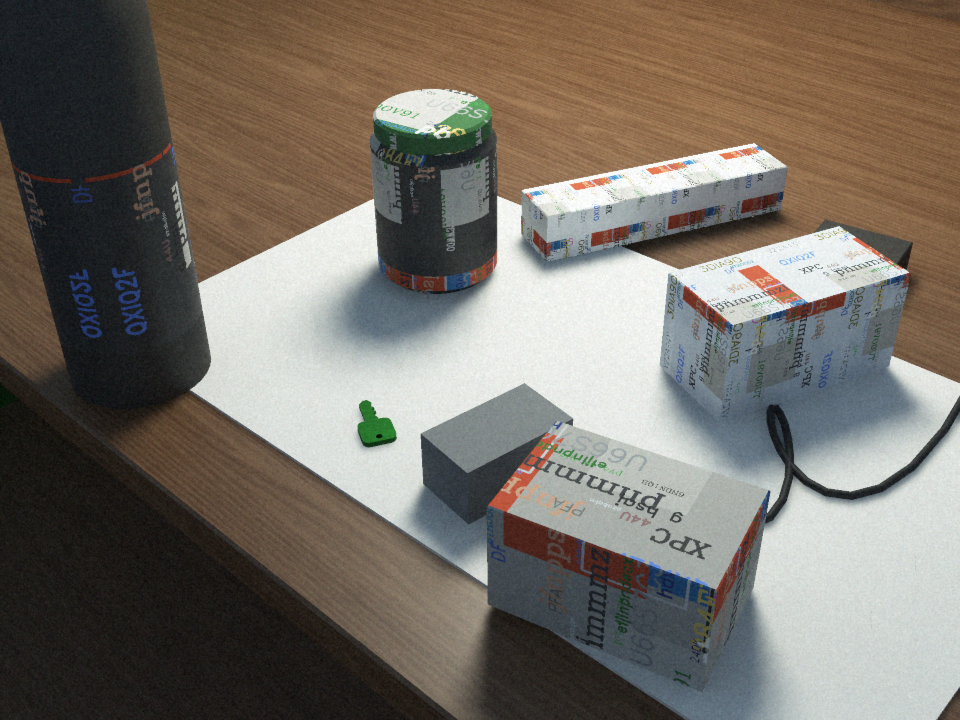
| the box at (781, 321) len | 15.2 centimeters |
| grip width for the box at (781, 321) | 9.3 centimeters |
| the key at (374, 427) to the block at (485, 448) straight line | 9.5 centimeters |
